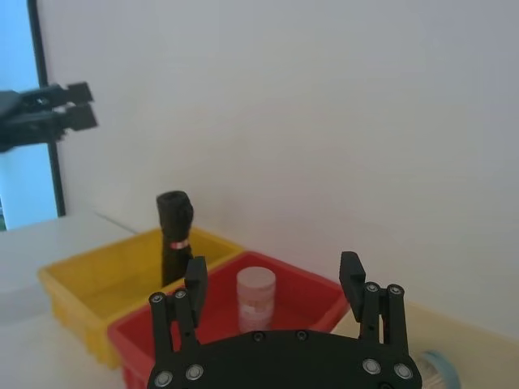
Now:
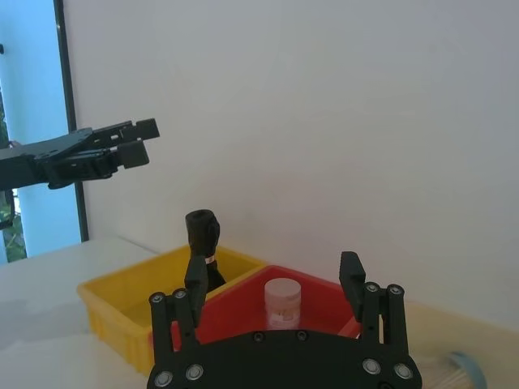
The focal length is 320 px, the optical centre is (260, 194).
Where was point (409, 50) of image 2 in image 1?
[406, 23]
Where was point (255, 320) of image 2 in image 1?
[226, 312]
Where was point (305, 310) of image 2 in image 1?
[280, 299]
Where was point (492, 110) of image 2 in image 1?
[492, 97]
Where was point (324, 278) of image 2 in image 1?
[301, 267]
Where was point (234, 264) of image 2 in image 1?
[209, 248]
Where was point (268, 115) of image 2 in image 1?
[248, 90]
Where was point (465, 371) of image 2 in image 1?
[440, 372]
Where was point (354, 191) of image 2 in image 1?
[337, 178]
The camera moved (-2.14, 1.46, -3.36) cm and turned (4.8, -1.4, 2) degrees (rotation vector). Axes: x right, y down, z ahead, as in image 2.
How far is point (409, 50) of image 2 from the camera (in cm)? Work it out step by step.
In image 1: (406, 23)
Lens distortion: small
Without the rotation = (406, 23) rotated by (-4.8, 1.4, -2) degrees = (404, 50)
Disparity in x = 404 - 409 = -5 px, too small to triangulate
Estimated depth ≈ 36.2 cm
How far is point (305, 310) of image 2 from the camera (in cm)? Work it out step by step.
In image 1: (280, 299)
Lens distortion: small
Without the rotation = (280, 299) rotated by (-4.8, 1.4, -2) degrees = (293, 329)
Disparity in y = 329 - 310 = 19 px
Pixels from centre = 329 - 194 = 135 px
Depth = (focal length · move down - pixels from centre · move ahead) / disparity = (320 · 1.46 - 135 · (-3.36)) / 19 = (467.2 - (-453.6)) / 19 = 920.8 / 19 = 48.5 cm
